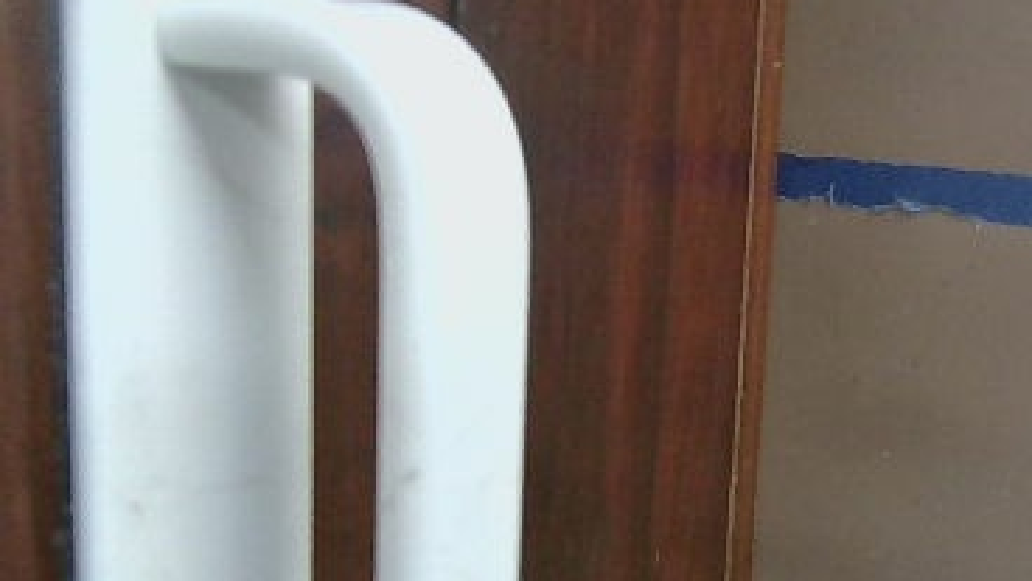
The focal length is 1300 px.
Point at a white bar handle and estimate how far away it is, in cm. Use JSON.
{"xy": [186, 4], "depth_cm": 11.2}
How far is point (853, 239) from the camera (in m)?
0.266
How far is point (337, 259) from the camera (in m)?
0.142
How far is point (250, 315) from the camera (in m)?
0.125
